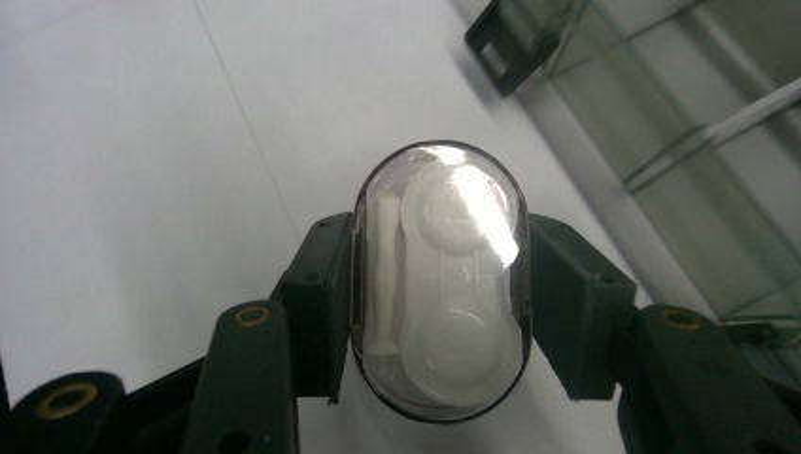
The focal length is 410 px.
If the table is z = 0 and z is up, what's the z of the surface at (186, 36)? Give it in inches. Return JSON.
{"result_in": 0.0}
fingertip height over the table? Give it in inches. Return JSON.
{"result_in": 0.9}
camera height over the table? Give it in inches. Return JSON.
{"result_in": 5.3}
